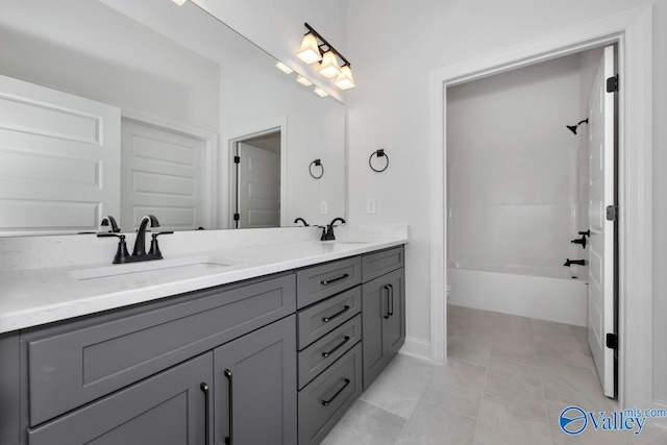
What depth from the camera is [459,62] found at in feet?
6.26

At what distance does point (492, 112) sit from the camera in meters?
3.42

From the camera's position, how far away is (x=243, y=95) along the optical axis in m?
1.58

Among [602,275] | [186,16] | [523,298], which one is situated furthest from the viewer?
[523,298]

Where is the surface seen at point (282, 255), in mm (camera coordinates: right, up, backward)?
(-212, -140, -1195)

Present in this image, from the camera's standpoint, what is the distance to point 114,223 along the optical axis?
3.50ft

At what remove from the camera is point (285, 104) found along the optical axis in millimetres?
1875

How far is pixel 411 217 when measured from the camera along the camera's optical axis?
82.3 inches

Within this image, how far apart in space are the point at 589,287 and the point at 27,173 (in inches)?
128

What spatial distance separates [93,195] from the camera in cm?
103

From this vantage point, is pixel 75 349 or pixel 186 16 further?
pixel 186 16

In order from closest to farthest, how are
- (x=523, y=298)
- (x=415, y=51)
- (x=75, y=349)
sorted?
(x=75, y=349), (x=415, y=51), (x=523, y=298)

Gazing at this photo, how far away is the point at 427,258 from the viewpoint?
203 cm

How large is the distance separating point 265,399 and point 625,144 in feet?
6.61

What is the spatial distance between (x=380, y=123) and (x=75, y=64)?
1.78m

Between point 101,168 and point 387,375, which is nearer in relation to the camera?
point 101,168

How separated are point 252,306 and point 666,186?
6.45ft

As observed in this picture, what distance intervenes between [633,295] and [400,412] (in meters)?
1.31

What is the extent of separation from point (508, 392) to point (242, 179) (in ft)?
6.29

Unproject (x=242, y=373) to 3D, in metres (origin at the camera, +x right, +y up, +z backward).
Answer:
(-0.27, -0.46, -0.86)

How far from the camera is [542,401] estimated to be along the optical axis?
1.54 meters

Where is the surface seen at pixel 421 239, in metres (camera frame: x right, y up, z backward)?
(0.63, -0.12, -2.05)
